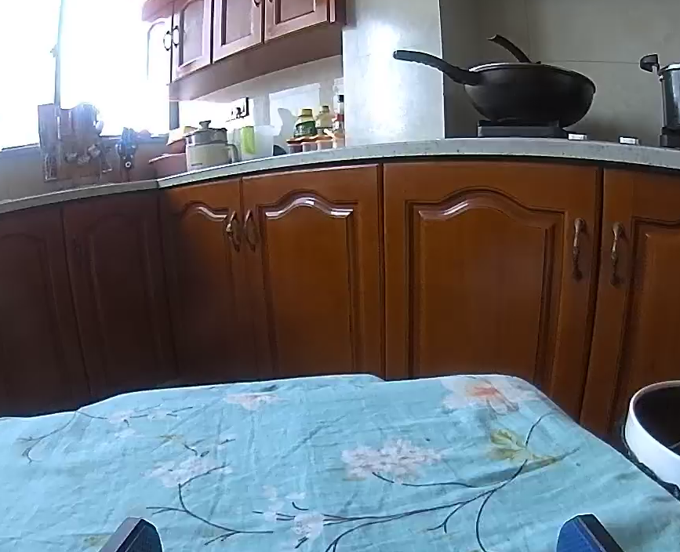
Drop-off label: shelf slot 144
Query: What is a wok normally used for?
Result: Frying or stir-frying food.
Query: Depth of the spot at [534, 483] from the viewer? Round it.
Result: I'd say 0.30 metres.
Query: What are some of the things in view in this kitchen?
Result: Wooden cabinets, a countertop, dark pans, bottles, a lidded pot and a blue cloth.
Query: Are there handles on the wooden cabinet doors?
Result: Yes, there are.
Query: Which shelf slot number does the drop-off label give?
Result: The label gives shelf slot 144.
Query: So is the spot at [190, 115] further from the camera than 3 metres, would you say?
Result: No.
Query: What is the depth value of the floral cloth seen at [354, 473]? Round it.
Result: Roughly 0.34 metres from the viewpoint.
Query: Are the camera and the spot at [524, 264] more than 0.5 metres apart?
Result: Yes.
